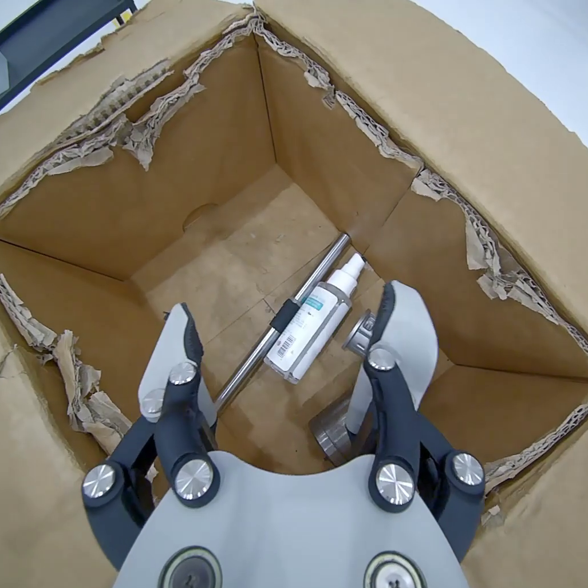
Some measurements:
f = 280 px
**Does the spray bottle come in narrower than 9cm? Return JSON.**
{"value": true}

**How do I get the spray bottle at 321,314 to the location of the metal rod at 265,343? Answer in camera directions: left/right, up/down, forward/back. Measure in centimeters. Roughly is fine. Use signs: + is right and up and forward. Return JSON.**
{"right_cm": -5, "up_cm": -3, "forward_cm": 2}

